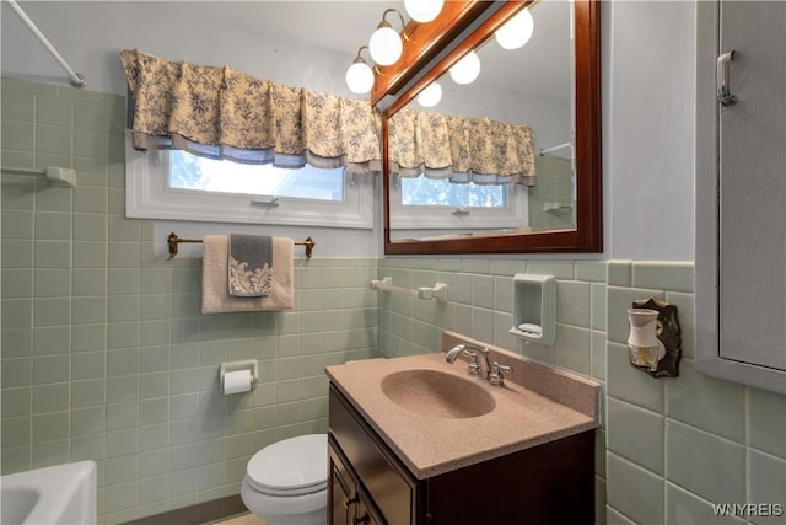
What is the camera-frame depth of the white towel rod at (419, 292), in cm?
136.9
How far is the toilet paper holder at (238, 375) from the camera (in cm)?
166.4
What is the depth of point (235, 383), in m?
1.588
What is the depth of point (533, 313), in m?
0.968
